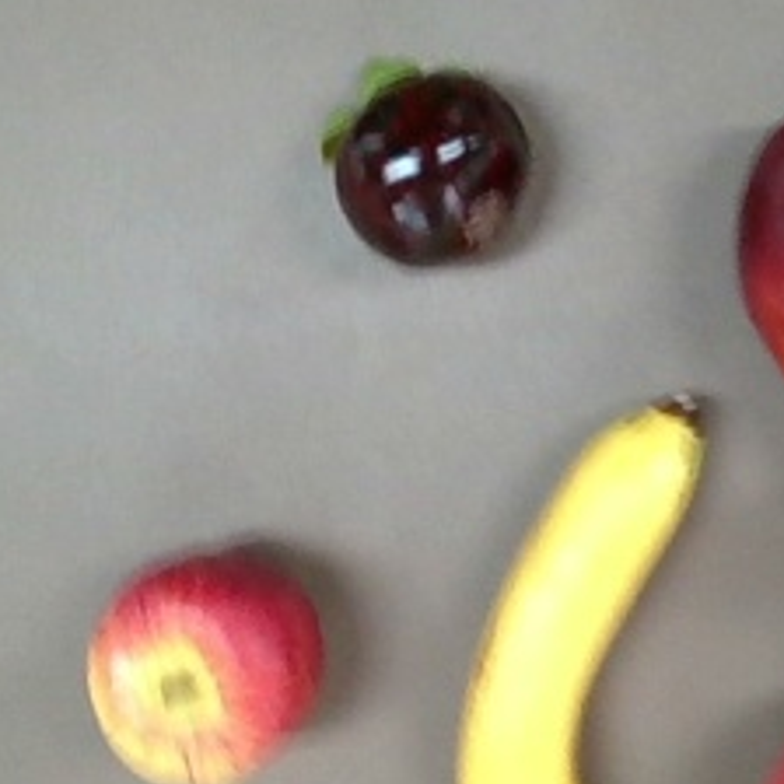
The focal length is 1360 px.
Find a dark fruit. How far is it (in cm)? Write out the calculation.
Location: (435, 148)
Opposite edges: (382, 253), (471, 74)
Size in the image = sqrt((471 - 382)^2 + (253 - 74)^2) = 200 px
True size ≈ 5.9 cm
Distance = focal length * true size / size in the image = 1360 * 5.9 / 200 = 40.1 cm
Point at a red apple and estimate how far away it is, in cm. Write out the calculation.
Location: (208, 638)
Opposite edges: (118, 750), (292, 577)
Size in the image = sqrt((292 - 118)^2 + (750 - 577)^2) = 245 px
True size ≈ 7.4 cm
Distance = focal length * true size / size in the image = 1360 * 7.4 / 245 = 41.1 cm
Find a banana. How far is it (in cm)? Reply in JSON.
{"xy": [614, 516], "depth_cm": 41.2}
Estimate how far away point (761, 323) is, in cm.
39.9
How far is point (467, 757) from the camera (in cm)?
43.1
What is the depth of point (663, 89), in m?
0.432
